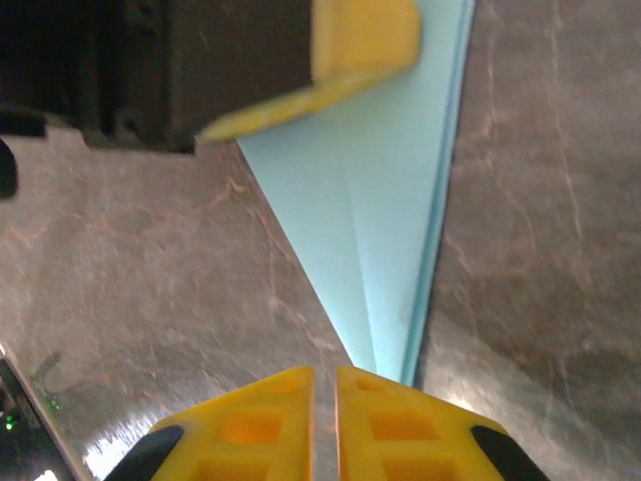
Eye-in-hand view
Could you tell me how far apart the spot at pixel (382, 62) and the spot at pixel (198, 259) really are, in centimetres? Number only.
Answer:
12.5
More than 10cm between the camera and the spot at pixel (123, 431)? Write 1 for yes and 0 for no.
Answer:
1
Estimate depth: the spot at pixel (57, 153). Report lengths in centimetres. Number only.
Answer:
28.5
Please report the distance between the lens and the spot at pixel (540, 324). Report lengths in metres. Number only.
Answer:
0.097
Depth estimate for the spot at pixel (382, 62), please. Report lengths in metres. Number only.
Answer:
0.097
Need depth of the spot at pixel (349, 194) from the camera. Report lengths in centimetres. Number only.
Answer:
13.0
